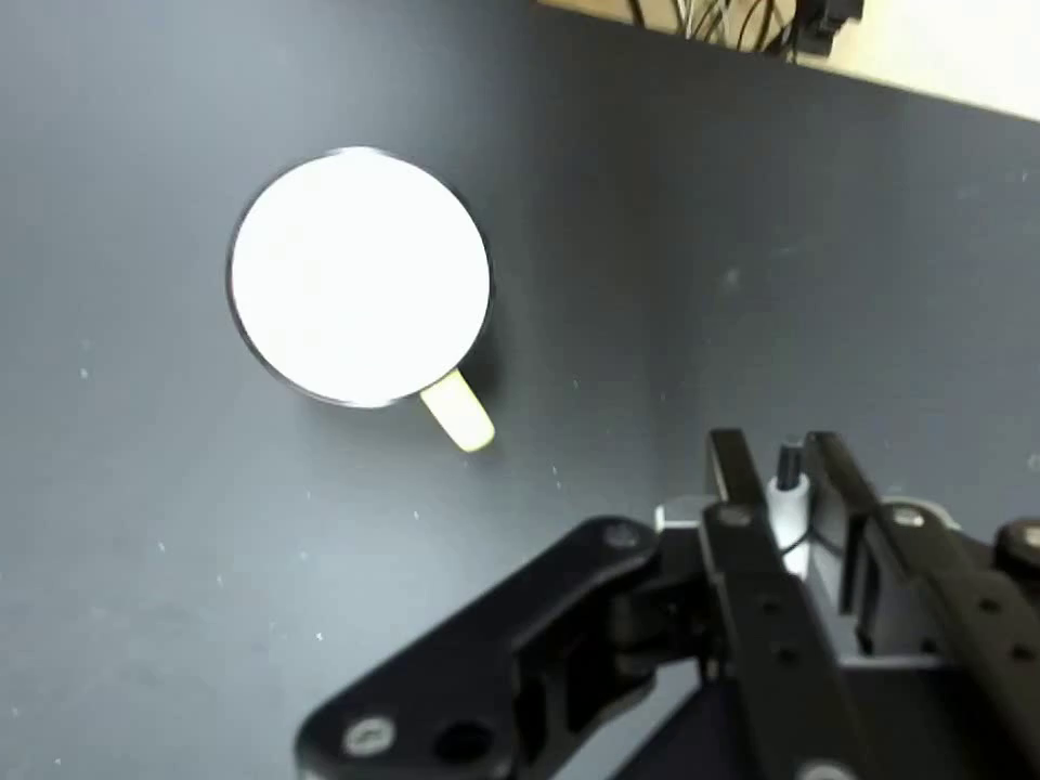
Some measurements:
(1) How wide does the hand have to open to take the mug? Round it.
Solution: Roughly 10 centimeters.
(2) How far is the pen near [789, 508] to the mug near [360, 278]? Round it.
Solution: Roughly 21 centimeters.
